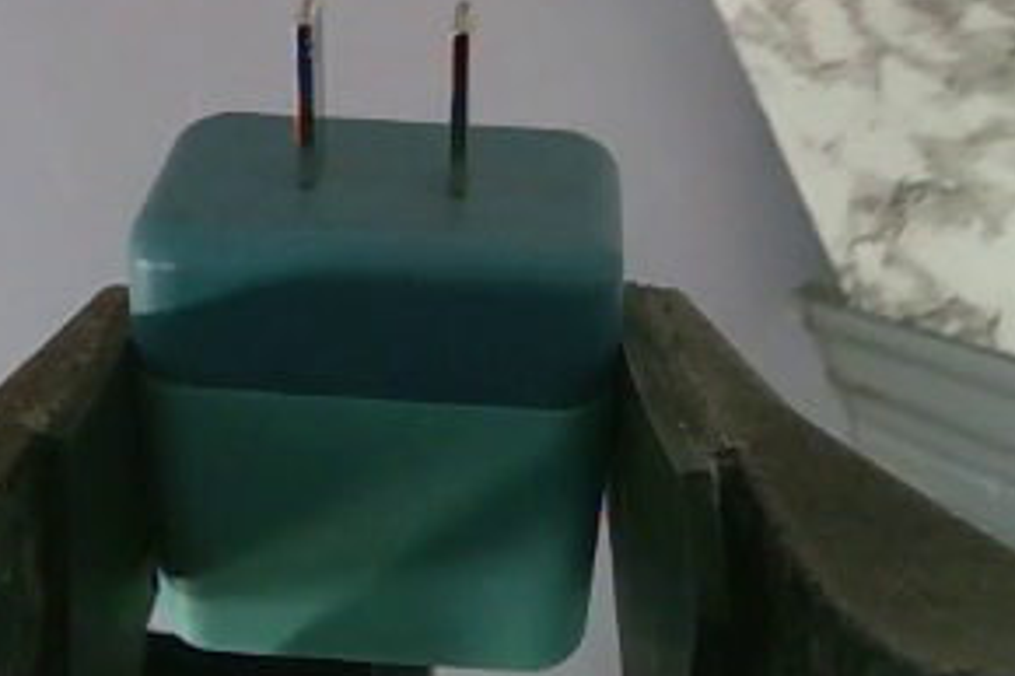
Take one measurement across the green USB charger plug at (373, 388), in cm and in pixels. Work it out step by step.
Physical span ≈ 4.8 cm
Edge pixels: (367, 661), (380, 122)
Apparent span = sqrt((380 - 367)^2 + (661 - 122)^2) = 539 px
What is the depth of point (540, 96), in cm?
66.3
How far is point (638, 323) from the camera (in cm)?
12.9
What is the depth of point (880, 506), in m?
0.090
